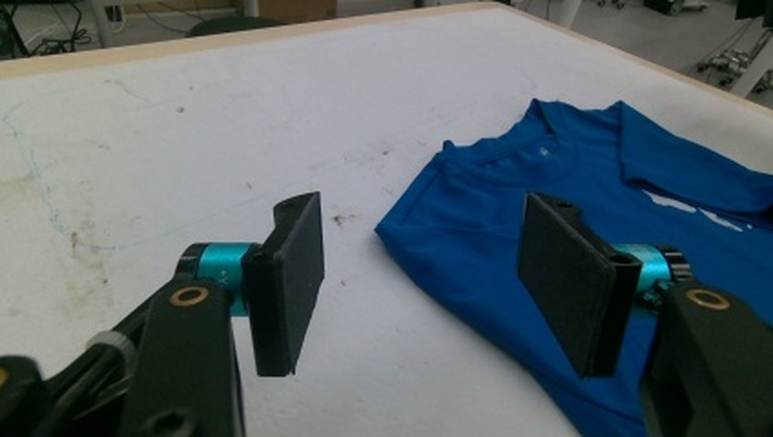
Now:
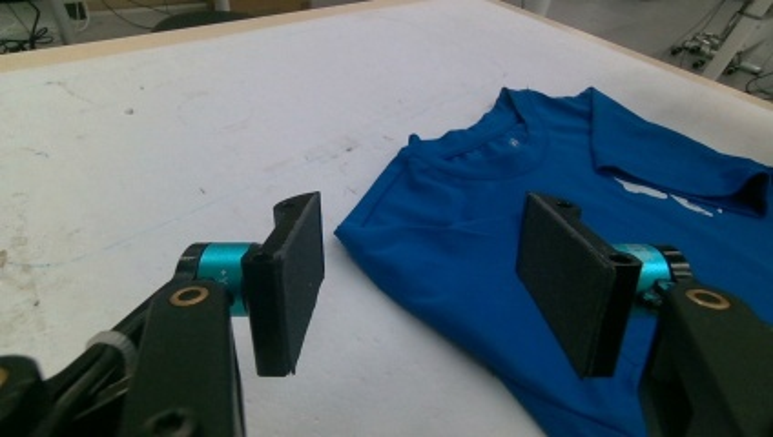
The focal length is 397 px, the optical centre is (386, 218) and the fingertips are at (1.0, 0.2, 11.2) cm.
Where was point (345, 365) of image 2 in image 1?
[385, 353]
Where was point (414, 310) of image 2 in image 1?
[449, 306]
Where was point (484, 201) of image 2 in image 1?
[515, 206]
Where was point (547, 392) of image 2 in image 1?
[577, 387]
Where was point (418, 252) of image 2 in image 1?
[453, 251]
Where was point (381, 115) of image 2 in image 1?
[416, 121]
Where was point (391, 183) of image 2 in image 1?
[426, 186]
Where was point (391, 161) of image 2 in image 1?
[426, 165]
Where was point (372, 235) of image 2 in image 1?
[409, 234]
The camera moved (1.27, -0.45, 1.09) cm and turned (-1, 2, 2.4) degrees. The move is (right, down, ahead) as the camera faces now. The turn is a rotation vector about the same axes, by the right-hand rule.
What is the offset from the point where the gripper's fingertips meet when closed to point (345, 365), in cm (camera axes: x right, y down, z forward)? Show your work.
Same point in image 1: (385, 353)
Lens distortion: small
Without the rotation = (385, 353) rotated by (1, -2, -2.4) degrees = (377, 346)
Disparity in x = 377 - 345 = 32 px
Pixels from centre = 377 - 386 = -9 px
Depth = (focal length * move right - pixels from centre * move ahead) / disparity = (397 * 1.27 - (-9) * 1.09) / 32 = (504.19 - (-9.81)) / 32 = 514 / 32 = 16.1 cm
Right of the camera = (x - centre x) * depth / focal length = (345 - 386) * 16.1 / 397 = -1.7 cm
Down from the camera = (y - centre y) * depth / focal length = (365 - 218) * 16.1 / 397 = 6.0 cm
From the fingertips = (right, down, depth) - fingertips = (-1.7, 6.0, 16.1) - (1.0, 0.2, 11.2) = (-2.7, 5.8, 4.9) cm
Is that point where the fingertips would close? no
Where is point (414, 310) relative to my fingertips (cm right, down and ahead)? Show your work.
Same point in image 1: (449, 306)
Lens distortion: small
Without the rotation = (449, 306) rotated by (1, -2, -2.4) degrees = (438, 296)
Disparity in x = 438 - 414 = 24 px
Pixels from centre = 438 - 386 = 52 px
Depth = (focal length * move right - pixels from centre * move ahead) / disparity = (397 * 1.27 - 52 * 1.09) / 24 = (504.19 - 56.68) / 24 = 447.51 / 24 = 18.6 cm
Right of the camera = (x - centre x) * depth / focal length = (414 - 386) * 18.6 / 397 = 1.3 cm
Down from the camera = (y - centre y) * depth / focal length = (310 - 218) * 18.6 / 397 = 4.3 cm
From the fingertips = (right, down, depth) - fingertips = (1.3, 4.3, 18.6) - (1.0, 0.2, 11.2) = (0.3, 4.1, 7.4) cm
Is that point where the fingertips would close? no
